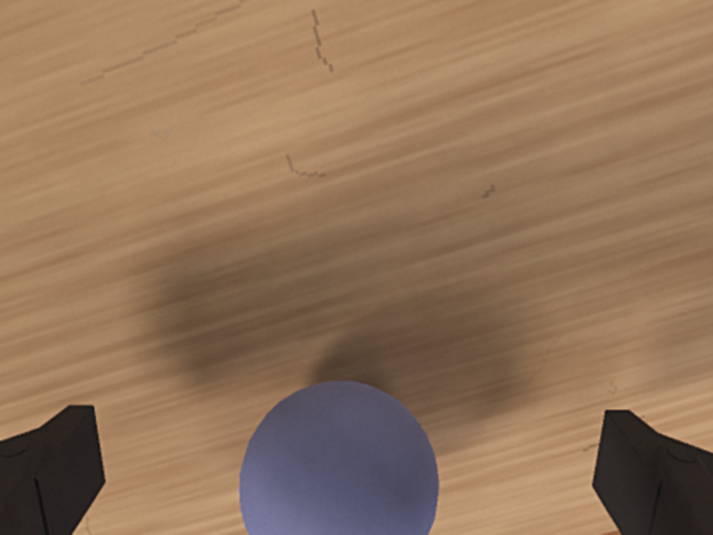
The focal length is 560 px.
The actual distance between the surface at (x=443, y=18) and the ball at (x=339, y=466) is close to 3.5 inches.
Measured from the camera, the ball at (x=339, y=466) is 4.1 inches away.
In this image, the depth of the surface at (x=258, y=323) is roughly 5.3 inches.
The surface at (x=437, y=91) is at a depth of 4.6 inches.
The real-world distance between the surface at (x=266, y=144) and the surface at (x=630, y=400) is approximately 4.3 inches.
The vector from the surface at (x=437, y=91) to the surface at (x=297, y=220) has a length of 1.6 inches.
